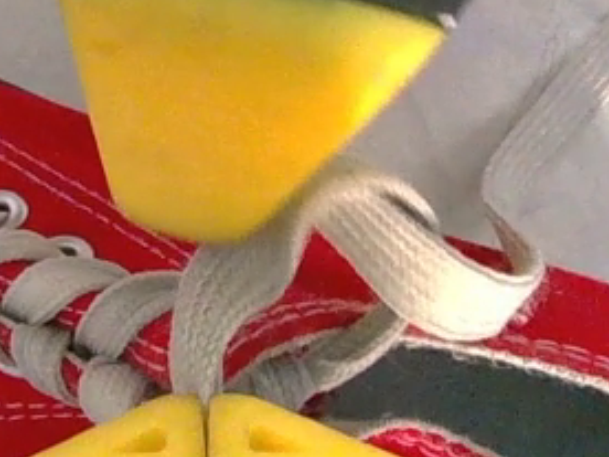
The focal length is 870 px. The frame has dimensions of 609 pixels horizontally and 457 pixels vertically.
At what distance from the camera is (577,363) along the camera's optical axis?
0.126m

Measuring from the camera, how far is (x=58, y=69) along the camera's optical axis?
0.190 meters

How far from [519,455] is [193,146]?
0.071 metres

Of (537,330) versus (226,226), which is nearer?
(226,226)

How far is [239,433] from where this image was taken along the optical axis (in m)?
0.083

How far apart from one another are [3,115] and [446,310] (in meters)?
0.088

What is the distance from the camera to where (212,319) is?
0.329 feet

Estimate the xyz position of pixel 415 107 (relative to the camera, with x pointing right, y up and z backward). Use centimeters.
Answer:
(2.5, 2.8, -19.8)

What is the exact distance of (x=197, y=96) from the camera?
0.254 feet

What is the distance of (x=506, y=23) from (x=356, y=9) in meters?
0.145

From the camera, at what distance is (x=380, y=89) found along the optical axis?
75 mm

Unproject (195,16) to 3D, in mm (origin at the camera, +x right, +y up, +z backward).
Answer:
(-9, 18, -70)

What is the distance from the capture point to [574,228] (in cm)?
19.5

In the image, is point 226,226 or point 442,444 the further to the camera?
point 442,444

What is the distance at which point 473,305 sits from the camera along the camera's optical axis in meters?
0.106

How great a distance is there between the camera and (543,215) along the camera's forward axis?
195mm

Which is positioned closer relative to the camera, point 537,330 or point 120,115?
point 120,115

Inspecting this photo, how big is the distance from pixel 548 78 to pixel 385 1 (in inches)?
5.61

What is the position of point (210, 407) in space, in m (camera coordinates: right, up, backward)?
(-0.010, -0.018, -0.090)

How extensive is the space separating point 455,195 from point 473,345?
0.074m
